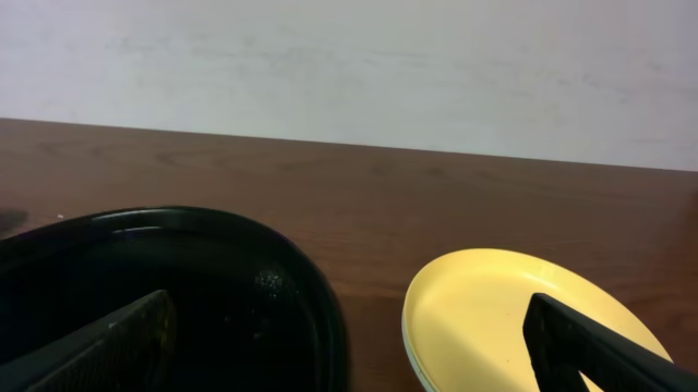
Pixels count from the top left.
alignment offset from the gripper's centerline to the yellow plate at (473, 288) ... 11.7cm to the right, 14.2cm down.
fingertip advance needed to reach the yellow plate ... 18.9cm.
